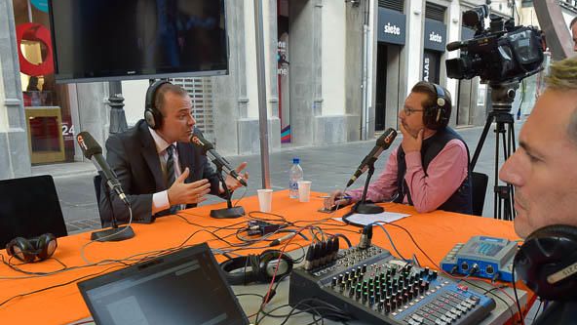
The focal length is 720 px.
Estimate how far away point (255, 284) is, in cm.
158.3
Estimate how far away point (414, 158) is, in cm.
243.9
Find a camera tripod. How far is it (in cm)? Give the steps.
Location: (507, 144)
Edge pixels: (500, 218), (501, 83)
Apparent size = sqrt((501 - 500)^2 + (218 - 83)^2) = 135 px
Actual size ≈ 56.6 cm
Distance = focal length * actual size / apparent size = 720 * 56.6 / 135 = 301.9 cm
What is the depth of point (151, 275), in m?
1.204
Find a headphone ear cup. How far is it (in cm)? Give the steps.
Location: (553, 261)
Edge pixels: (536, 293), (570, 226)
Apparent size = sqrt((570 - 536)^2 + (293 - 226)^2) = 75 px
Actual size ≈ 10.1 cm
Distance = focal length * actual size / apparent size = 720 * 10.1 / 75 = 97.0 cm
